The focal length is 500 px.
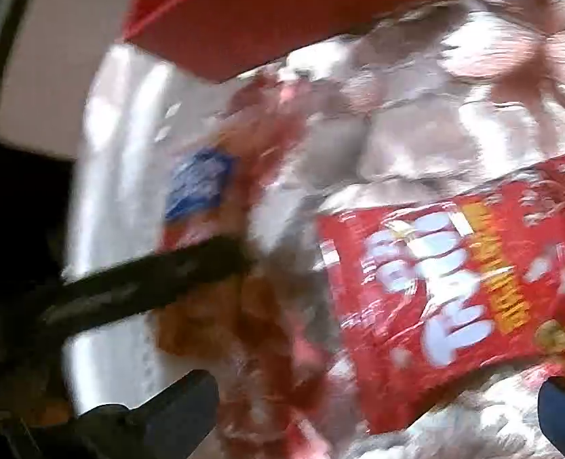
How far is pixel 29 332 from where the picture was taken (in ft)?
0.522

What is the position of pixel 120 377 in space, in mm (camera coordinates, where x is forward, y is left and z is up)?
(344, 121, -104)

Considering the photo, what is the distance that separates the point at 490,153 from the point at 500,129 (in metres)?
0.010

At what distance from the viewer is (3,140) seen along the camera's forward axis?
37.5cm

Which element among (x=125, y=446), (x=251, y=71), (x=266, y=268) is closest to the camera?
(x=125, y=446)

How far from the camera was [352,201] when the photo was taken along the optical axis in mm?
220

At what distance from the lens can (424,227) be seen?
0.177 metres

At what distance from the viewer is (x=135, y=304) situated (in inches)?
7.10

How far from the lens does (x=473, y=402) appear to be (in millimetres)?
164

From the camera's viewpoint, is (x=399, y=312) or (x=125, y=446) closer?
(x=125, y=446)

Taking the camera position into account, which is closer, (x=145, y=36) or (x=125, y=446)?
(x=125, y=446)

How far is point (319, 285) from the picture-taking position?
8.82 inches

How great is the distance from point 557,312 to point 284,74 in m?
0.191

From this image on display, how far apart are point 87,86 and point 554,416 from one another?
45.5 cm

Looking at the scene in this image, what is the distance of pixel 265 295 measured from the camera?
0.811ft

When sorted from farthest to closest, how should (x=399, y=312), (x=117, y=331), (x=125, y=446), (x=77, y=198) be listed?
(x=77, y=198) → (x=117, y=331) → (x=399, y=312) → (x=125, y=446)

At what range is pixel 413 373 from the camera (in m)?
0.166

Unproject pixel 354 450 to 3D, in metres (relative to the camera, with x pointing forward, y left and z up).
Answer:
(0.195, -0.028, -0.092)

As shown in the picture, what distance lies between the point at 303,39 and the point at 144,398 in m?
0.241

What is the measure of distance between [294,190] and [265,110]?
0.057m

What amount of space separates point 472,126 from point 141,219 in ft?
0.800

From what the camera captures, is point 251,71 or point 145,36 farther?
point 251,71

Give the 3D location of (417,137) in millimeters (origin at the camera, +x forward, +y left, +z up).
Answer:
(202, -55, 38)
